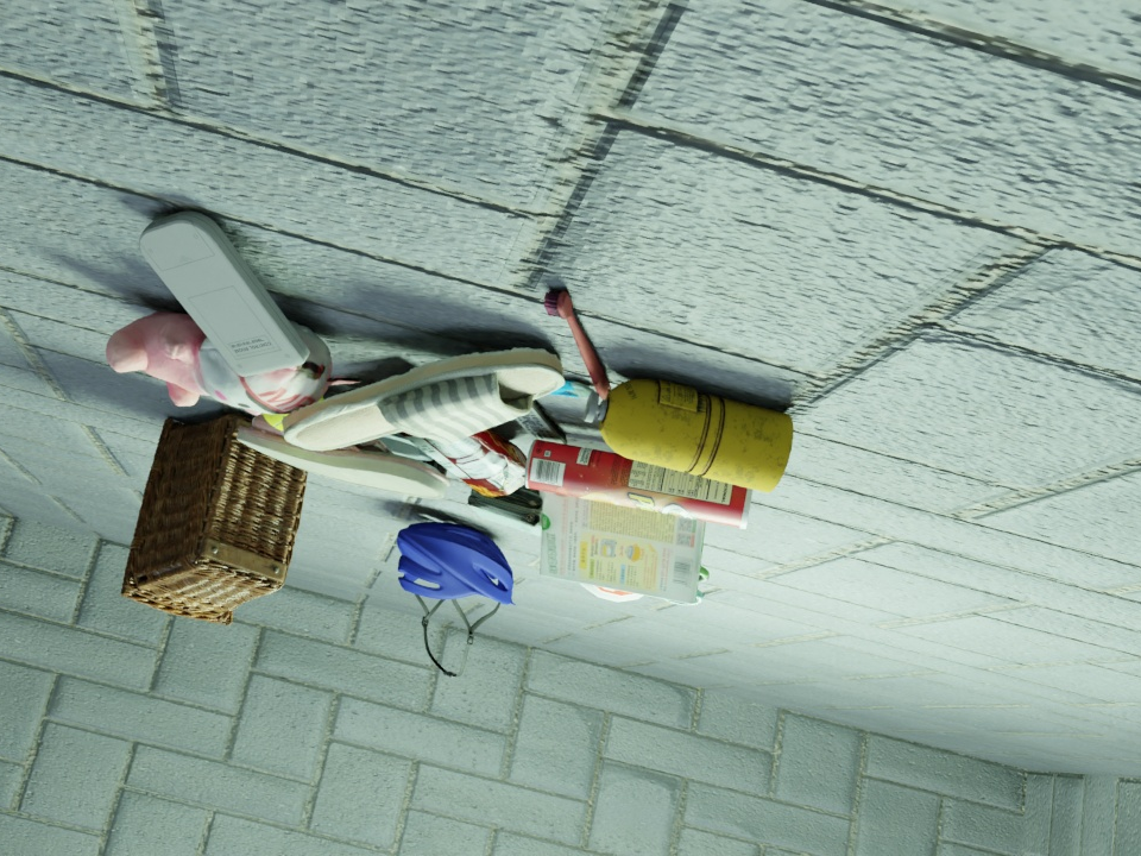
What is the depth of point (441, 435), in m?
1.088
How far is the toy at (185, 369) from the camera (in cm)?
100.5
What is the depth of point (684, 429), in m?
0.879
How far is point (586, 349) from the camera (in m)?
0.860
